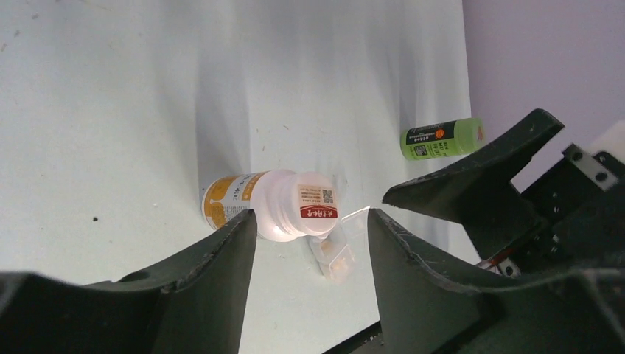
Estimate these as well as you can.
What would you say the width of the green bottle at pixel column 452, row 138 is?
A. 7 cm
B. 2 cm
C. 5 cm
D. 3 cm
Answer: C.
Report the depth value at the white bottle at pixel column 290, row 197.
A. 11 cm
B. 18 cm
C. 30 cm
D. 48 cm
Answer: B.
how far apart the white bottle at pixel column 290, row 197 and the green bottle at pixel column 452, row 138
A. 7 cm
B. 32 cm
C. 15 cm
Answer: B.
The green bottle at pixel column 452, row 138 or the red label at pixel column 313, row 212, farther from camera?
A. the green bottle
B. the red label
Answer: A.
